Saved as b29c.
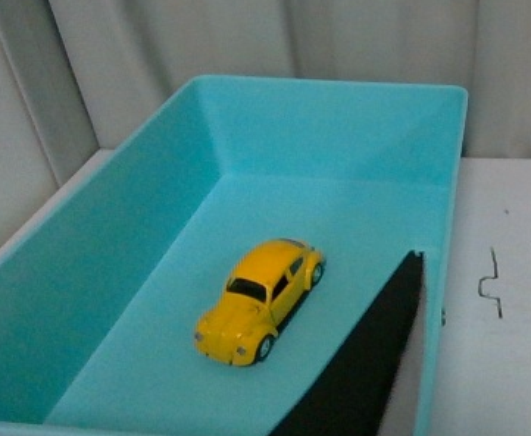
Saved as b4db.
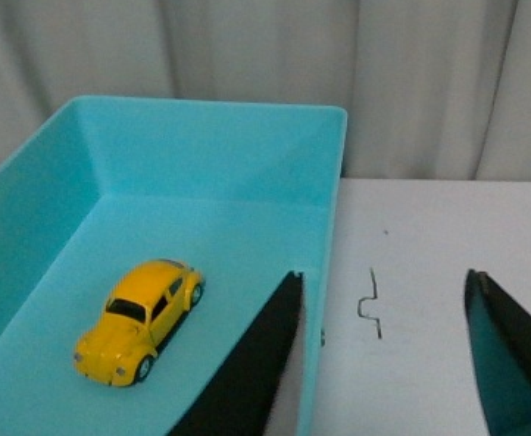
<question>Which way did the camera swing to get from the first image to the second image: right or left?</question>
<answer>right</answer>
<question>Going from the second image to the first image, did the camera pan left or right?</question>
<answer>left</answer>
